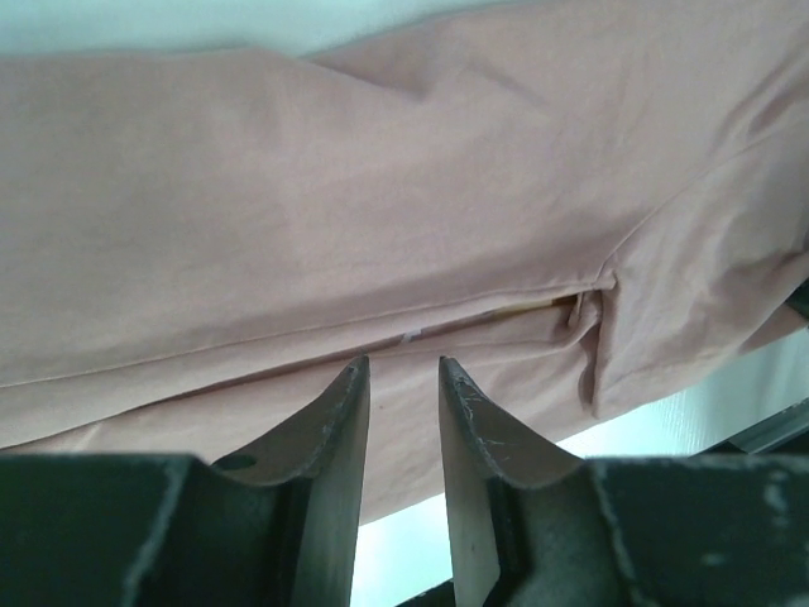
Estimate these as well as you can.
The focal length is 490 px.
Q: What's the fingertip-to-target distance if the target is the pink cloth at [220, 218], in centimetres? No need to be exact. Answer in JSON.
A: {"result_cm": 9}
